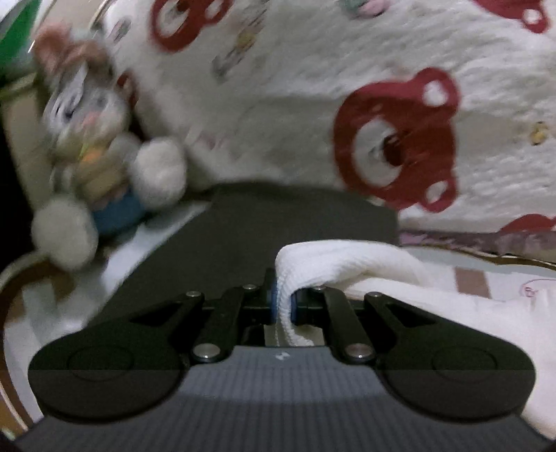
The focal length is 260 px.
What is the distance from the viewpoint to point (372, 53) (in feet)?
1.039

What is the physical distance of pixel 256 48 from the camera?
0.375 m

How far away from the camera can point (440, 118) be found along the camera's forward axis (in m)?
0.321

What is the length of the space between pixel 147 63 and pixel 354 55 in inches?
16.83

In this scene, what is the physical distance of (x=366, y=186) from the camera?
17.09 inches

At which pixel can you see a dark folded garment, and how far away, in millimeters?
[278, 229], 278 millimeters

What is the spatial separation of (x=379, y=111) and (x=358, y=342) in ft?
1.226

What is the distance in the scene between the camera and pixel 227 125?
46.8cm

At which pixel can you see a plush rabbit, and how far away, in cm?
(100, 156), 34.9 cm

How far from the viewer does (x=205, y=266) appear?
0.227m

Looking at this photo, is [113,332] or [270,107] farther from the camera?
[270,107]

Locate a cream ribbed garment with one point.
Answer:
(351, 264)

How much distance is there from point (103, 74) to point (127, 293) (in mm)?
466

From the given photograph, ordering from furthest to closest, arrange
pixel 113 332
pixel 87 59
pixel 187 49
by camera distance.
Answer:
pixel 187 49, pixel 87 59, pixel 113 332

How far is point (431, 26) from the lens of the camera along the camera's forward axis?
0.259 meters

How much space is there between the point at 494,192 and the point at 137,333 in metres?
0.497

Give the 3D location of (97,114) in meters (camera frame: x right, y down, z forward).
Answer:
(-0.331, -0.187, 0.356)

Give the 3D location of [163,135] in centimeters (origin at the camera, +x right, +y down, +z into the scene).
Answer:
(-24.6, -17.3, 48.4)

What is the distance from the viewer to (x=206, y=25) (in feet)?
1.257

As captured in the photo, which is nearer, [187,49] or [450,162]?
[450,162]
